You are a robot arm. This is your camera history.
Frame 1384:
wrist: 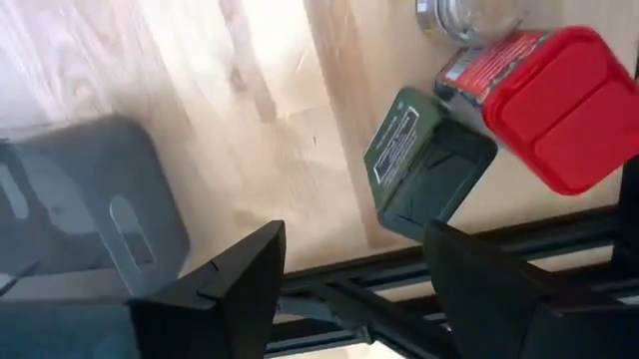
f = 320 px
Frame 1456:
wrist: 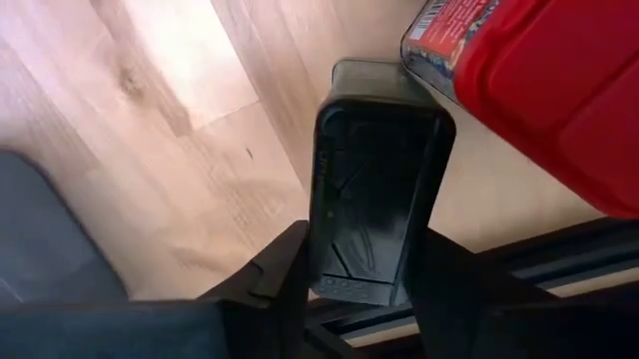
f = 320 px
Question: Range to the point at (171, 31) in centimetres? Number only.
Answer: 13.8

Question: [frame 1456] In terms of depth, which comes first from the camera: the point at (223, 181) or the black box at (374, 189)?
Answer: black box at (374, 189)

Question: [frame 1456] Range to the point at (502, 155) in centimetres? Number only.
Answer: 16.0

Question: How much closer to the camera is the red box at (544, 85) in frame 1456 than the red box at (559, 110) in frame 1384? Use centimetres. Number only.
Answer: 6.1

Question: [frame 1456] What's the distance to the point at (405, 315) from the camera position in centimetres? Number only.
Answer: 18.3

